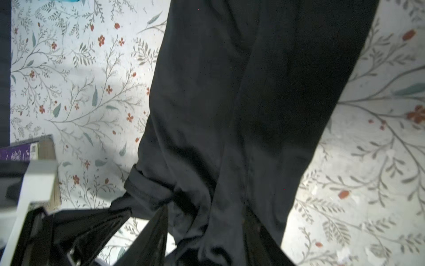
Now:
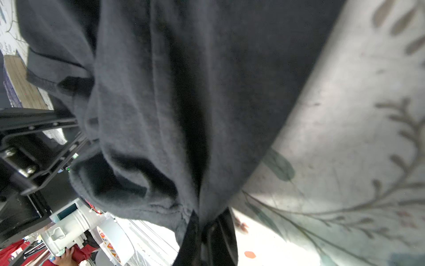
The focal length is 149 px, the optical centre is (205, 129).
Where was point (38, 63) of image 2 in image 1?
[141, 183]
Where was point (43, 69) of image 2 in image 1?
[143, 186]
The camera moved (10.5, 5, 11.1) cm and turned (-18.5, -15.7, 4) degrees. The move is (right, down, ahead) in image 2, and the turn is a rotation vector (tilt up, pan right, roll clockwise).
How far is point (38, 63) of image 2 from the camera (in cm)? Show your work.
Same point in image 1: (141, 183)
Lens distortion: small
With the camera's turn undone = (141, 183) rotated by (18.5, 15.7, -4) degrees = (190, 133)
Disparity in x = 190 - 38 = 152 px
Pixels from centre = 190 - 205 = -15 px
Depth = (focal length * move right - pixels from centre * move ahead) / disparity = (149 * 10.5 - (-15) * 11.1) / 152 = (1564.5 - (-166.5)) / 152 = 1731 / 152 = 11.4 cm
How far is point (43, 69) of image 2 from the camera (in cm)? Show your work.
Same point in image 1: (143, 186)
Lens distortion: small
With the camera's turn undone = (143, 186) rotated by (18.5, 15.7, -4) degrees = (192, 135)
Disparity in x = 192 - 43 = 149 px
Pixels from centre = 192 - 205 = -13 px
Depth = (focal length * move right - pixels from centre * move ahead) / disparity = (149 * 10.5 - (-13) * 11.1) / 149 = (1564.5 - (-144.3)) / 149 = 1708.8 / 149 = 11.5 cm
